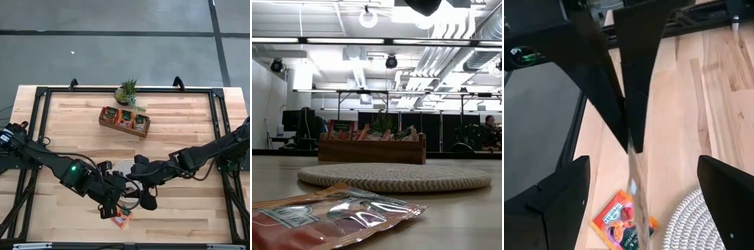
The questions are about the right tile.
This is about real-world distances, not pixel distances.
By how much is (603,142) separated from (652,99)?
120 millimetres

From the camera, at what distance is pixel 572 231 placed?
0.08m

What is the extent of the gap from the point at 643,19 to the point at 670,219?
0.27 m

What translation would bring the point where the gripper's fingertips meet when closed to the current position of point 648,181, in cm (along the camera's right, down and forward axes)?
(1.9, 6.4, 21.7)

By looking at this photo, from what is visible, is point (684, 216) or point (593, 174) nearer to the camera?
point (684, 216)

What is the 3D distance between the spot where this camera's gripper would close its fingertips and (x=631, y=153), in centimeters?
1.3

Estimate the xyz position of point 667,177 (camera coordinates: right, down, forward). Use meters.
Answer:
(0.055, 0.076, 0.322)

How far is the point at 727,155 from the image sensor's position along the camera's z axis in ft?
1.03

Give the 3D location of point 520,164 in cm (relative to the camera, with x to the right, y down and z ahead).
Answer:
(-73.8, 26.6, 150.8)

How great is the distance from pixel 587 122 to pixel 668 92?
16.2 centimetres

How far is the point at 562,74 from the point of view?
6.385 ft

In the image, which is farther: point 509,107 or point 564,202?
point 509,107

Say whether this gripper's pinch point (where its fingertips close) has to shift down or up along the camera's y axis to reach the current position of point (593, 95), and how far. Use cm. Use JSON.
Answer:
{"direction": "up", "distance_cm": 3.2}

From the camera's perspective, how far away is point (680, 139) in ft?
1.15

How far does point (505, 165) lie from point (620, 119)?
5.534 feet

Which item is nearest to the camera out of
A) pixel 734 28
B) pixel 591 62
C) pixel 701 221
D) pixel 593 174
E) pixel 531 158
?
pixel 591 62

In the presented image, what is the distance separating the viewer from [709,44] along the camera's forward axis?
451 mm

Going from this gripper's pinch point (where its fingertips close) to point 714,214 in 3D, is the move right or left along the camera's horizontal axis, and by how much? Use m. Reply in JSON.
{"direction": "right", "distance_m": 0.025}

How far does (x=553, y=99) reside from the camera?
1.79 metres

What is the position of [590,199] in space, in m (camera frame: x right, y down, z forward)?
(-0.058, 0.113, 0.338)

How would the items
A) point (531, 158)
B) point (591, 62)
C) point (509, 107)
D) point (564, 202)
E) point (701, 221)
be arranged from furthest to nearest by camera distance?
point (509, 107) → point (531, 158) → point (701, 221) → point (591, 62) → point (564, 202)

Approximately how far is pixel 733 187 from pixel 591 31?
0.09 m

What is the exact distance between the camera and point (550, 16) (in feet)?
0.27

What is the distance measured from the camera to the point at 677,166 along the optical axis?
0.33m

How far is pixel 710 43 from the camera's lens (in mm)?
452

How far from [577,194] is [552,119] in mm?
1672

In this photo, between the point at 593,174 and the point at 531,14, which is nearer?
the point at 531,14
